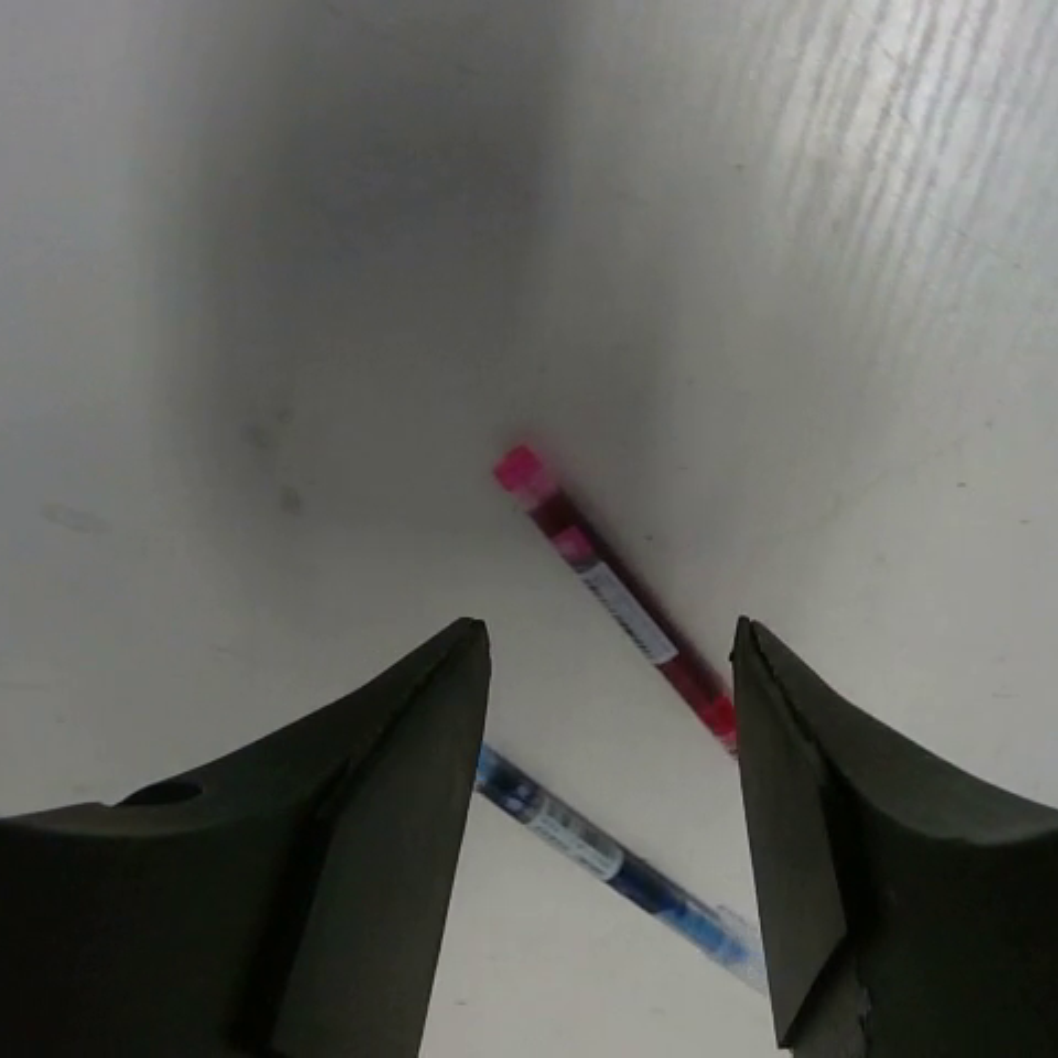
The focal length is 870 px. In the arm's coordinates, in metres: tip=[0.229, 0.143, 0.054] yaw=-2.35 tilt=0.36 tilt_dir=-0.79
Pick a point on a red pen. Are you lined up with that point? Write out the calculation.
Red pen: at (523, 474)
Going straight down, the gripper lands at: (615, 512)
Error right in the image ≈ -0.018 m
Error up in the image ≈ 0.010 m
Image right, in the arm's axes = (cos(yaw), sin(yaw)) = (cos(-2.35), sin(-2.35)) = (-0.703, -0.711)
Image up, in the arm's axes = (-sin(yaw), cos(yaw)) = (0.711, -0.703)
Move = error right · image right + error up · image up = -0.018 · (-0.703, -0.711) + 0.010 · (0.711, -0.703) = (0.020, 0.006) m
Target = tip + move = (0.229, 0.143) + (0.020, 0.006) = (0.249, 0.149) m
Length of the move = √(0.020² + 0.006²) = 0.021 m
Lined up (within 0.02 m)? 0.021 ≥ 0.02, so no
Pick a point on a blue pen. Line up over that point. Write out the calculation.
Blue pen: at (719, 935)
Going straight down, the gripper lands at: (615, 512)
Error right in the image ≈ 0.031 m
Error up in the image ≈ -0.145 m
Image right, in the arm's axes = (cos(yaw), sin(yaw)) = (cos(-2.35), sin(-2.35)) = (-0.703, -0.711)
Image up, in the arm's axes = (-sin(yaw), cos(yaw)) = (0.711, -0.703)
Move = error right · image right + error up · image up = 0.031 · (-0.703, -0.711) + (-0.145) · (0.711, -0.703) = (-0.125, 0.080) m
Target = tip + move = (0.229, 0.143) + (-0.125, 0.080) = (0.104, 0.223) m
Length of the move = √((-0.125)² + 0.080²) = 0.148 m
Lined up before moving (within 0.02 m)? 0.148 ≥ 0.02, so no
